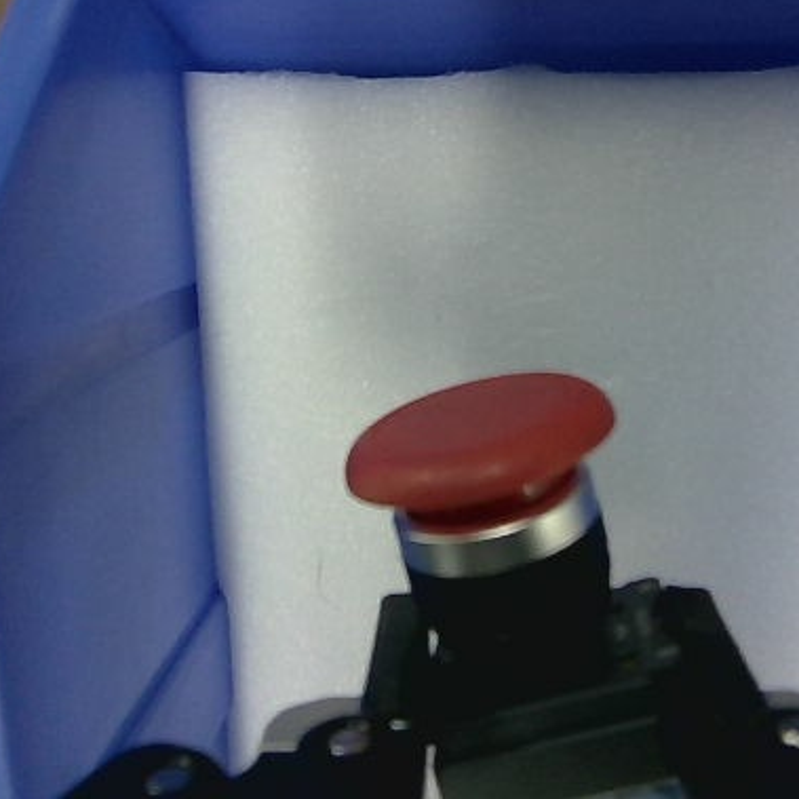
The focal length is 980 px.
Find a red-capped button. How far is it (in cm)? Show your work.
Pixel: (485, 441)
Edges: (349, 456), (609, 431)
Apparent size = √((609 - 349)² + (456 - 431)²) = 261 px
Actual size ≈ 4.0 cm
Distance from the camera = focal length × actual size / apparent size = 980 × 4.0 / 261 = 15.0 cm
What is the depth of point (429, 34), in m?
0.229
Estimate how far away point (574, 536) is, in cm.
14.1
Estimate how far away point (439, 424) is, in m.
0.152
